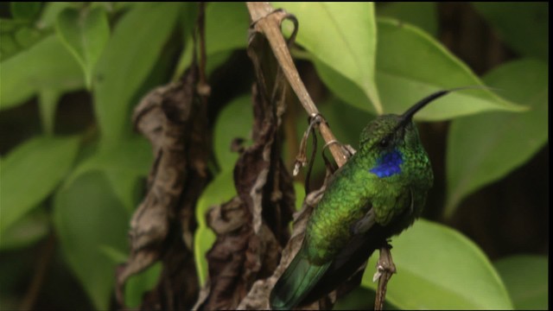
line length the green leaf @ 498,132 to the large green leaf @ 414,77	64 mm
